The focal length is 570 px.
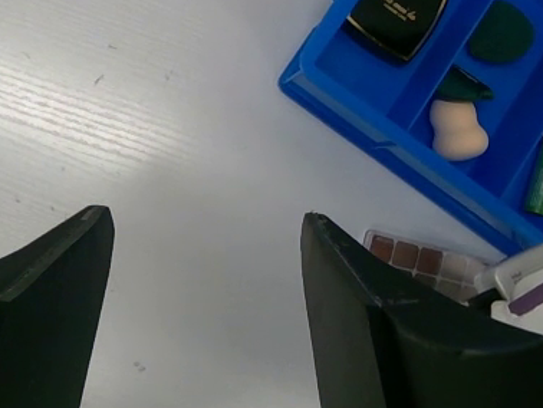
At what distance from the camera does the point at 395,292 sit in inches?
3.68

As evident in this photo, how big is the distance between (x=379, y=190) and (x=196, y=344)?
0.181 metres

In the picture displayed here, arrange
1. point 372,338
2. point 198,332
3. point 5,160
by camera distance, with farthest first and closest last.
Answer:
point 198,332 → point 5,160 → point 372,338

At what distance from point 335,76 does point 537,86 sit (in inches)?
6.16

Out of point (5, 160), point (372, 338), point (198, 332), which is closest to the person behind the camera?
point (372, 338)

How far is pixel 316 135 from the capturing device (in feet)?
1.411

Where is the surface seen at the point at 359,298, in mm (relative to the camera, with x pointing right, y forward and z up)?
(14, 91, -15)

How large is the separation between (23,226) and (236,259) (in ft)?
0.509

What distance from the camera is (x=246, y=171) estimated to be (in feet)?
1.381

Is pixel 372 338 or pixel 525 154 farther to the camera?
pixel 525 154

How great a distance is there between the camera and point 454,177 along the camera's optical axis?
0.363 m

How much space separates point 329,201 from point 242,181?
0.227 ft

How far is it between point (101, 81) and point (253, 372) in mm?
243

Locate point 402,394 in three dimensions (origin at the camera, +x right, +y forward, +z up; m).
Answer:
(0.015, 0.069, -0.022)

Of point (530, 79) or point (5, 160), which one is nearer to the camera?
point (5, 160)

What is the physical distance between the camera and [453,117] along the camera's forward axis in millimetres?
417

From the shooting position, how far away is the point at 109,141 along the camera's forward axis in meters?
0.399

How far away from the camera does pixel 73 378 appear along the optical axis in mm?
119

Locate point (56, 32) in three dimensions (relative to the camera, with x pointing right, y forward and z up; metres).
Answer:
(-0.154, 0.386, 0.123)

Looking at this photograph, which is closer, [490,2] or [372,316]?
[372,316]

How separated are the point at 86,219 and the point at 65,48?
0.981 ft

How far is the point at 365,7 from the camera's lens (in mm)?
410

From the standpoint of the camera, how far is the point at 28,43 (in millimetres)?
382
